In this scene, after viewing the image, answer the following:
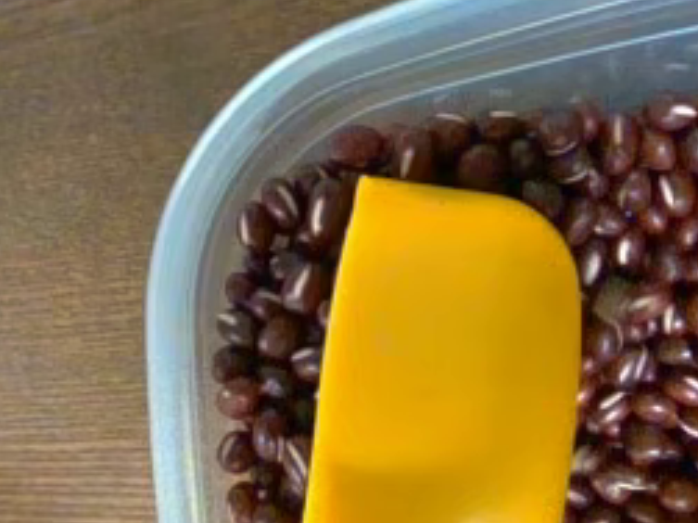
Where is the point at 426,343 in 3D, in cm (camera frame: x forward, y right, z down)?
(11.0, 0.9, 1.0)

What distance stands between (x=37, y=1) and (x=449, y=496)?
7.41 inches

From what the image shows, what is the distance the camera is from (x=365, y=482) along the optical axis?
0.344ft

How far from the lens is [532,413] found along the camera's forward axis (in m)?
0.113

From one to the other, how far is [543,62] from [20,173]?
160 mm

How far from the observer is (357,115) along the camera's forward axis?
0.130 meters

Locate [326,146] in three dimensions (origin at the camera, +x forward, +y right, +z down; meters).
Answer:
(0.132, -0.003, -0.017)

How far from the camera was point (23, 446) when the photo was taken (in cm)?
23.0

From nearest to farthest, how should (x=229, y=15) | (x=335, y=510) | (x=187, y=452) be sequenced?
(x=335, y=510) < (x=187, y=452) < (x=229, y=15)

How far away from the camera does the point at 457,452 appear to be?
0.355 feet

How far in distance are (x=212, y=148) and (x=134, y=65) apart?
10.9 cm

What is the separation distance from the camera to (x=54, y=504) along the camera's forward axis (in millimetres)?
225

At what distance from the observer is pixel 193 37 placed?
0.220m

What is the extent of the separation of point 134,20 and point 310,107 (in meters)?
0.118

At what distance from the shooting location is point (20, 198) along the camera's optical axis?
236mm

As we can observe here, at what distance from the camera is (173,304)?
0.129 m

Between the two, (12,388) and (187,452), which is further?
(12,388)

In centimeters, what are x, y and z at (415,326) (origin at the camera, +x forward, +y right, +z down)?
(11.0, 0.8, 0.8)

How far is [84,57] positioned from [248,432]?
13.7 cm

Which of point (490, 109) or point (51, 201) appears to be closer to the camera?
point (490, 109)

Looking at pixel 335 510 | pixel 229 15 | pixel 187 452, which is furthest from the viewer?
pixel 229 15

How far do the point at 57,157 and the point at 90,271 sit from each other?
32mm
